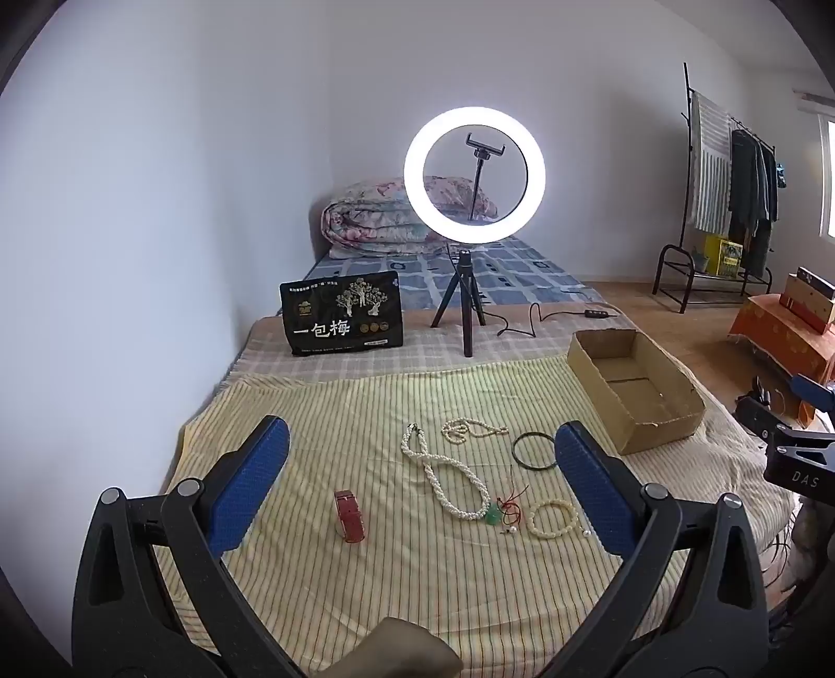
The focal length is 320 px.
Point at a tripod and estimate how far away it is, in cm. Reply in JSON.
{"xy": [462, 278], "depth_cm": 62.5}
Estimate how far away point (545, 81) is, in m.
1.37
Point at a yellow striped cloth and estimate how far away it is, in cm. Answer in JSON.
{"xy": [505, 598], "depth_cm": 22.1}
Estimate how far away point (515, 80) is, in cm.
137.6
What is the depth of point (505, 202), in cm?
173.6
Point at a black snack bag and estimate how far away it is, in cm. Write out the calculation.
Pixel: (352, 312)
Opposite edges: (283, 320), (401, 308)
Size in the image = sqrt((401 - 283)^2 + (320 - 308)^2) = 119 px
Actual size ≈ 23.5 cm
Depth = focal length * actual size / size in the image = 320 * 23.5 / 119 = 63.2 cm
